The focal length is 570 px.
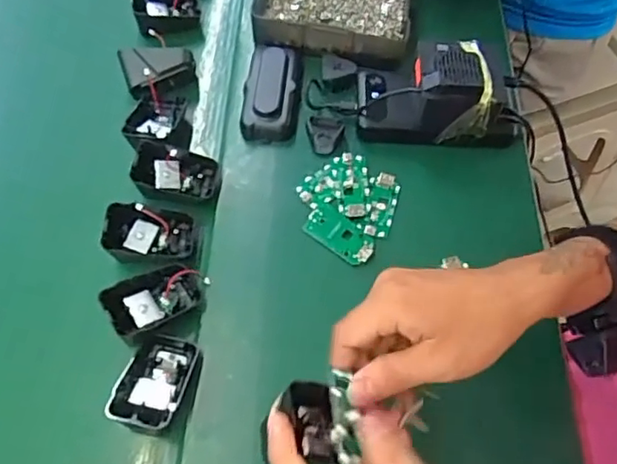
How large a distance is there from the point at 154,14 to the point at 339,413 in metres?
0.465

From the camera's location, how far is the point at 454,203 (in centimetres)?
52.3

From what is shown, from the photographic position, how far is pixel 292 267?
49.3 cm

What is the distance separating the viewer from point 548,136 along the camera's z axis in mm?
863

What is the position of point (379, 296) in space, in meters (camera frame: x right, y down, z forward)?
(0.042, 0.038, 0.341)

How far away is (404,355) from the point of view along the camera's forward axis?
342 mm

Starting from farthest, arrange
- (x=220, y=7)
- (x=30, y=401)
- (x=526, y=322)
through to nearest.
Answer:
1. (x=30, y=401)
2. (x=220, y=7)
3. (x=526, y=322)

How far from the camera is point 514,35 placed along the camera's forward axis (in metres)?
0.749

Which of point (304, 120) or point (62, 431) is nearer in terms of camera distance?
point (304, 120)

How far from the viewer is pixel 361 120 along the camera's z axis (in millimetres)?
535

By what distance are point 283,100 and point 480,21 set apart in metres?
0.324

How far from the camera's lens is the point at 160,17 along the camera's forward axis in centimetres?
59.3

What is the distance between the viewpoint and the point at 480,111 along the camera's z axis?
19.60 inches

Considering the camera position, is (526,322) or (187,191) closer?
(526,322)

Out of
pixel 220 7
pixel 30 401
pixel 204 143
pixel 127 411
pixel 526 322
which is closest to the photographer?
pixel 526 322

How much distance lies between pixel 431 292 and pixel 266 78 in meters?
0.305

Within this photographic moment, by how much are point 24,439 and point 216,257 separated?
38.7 cm

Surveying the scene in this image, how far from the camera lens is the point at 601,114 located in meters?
0.903

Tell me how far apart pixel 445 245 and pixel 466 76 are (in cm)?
15.0

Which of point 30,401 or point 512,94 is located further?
point 30,401

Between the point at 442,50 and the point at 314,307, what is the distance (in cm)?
25.6

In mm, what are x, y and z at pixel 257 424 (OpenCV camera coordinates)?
(-38, 146, 448)

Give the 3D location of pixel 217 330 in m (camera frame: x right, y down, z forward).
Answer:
(-0.072, 0.078, 0.470)
